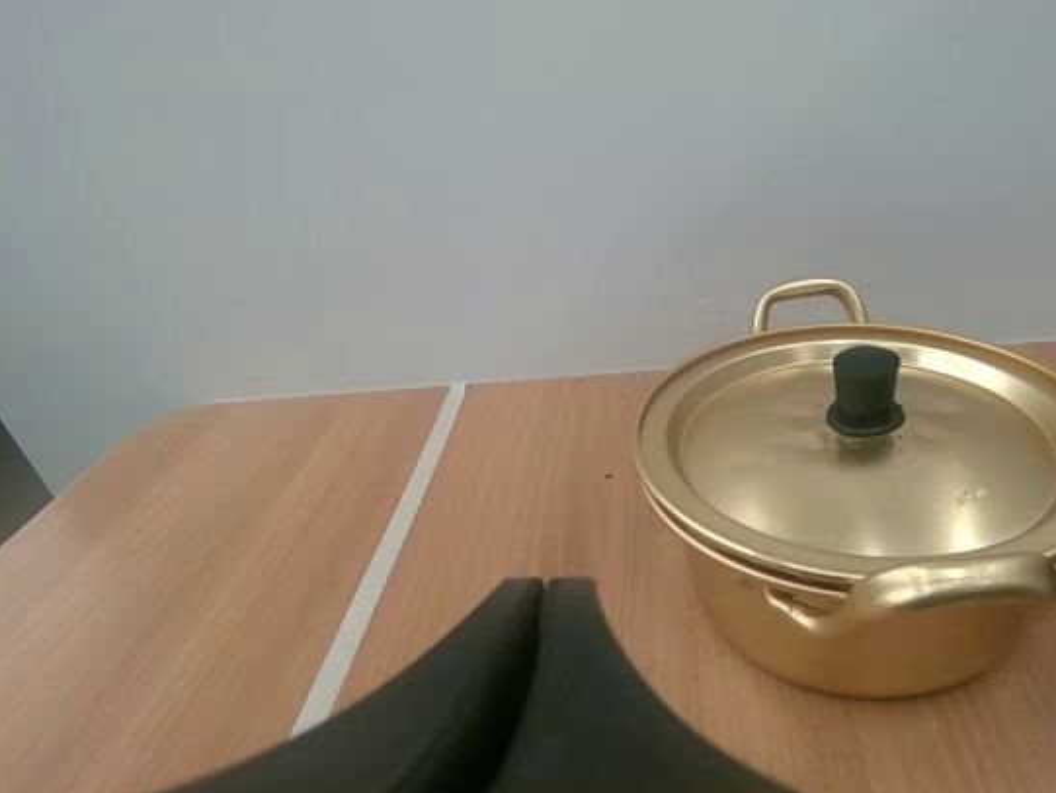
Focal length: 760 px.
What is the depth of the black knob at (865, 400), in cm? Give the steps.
Physical size ≈ 3.2 cm
Endpoints: (865, 346), (865, 436)
Size in the image = 436 − 346 = 90 px
Depth = focal length × physical size / size in the image = 760 × 3.2 / 90 = 27.0 cm
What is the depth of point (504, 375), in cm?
50.5
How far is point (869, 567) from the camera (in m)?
0.212
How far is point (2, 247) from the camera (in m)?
0.461
